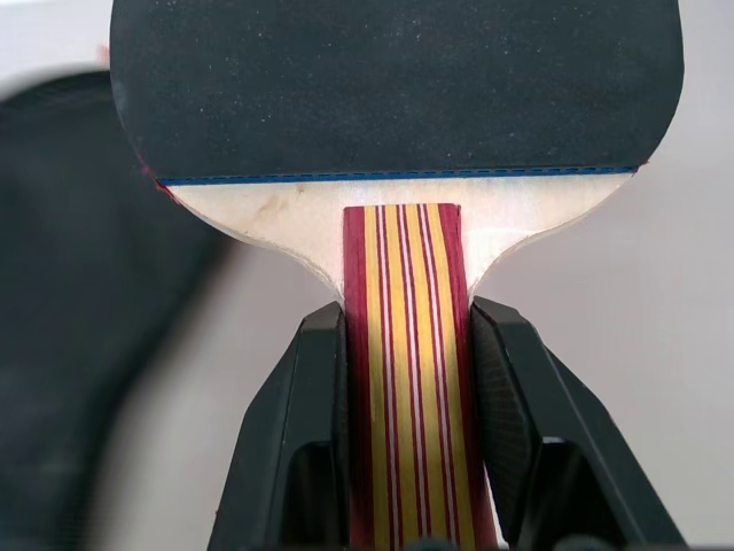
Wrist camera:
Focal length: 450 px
Does the point at 295,123 appear deeper in the image than the point at 391,480? Yes or no? Answer: Yes
How much further from the camera does the point at 75,484 appear to be than the point at 291,44? Answer: Around 61 mm
Camera distance of the point at 525,85? Answer: Around 106 mm
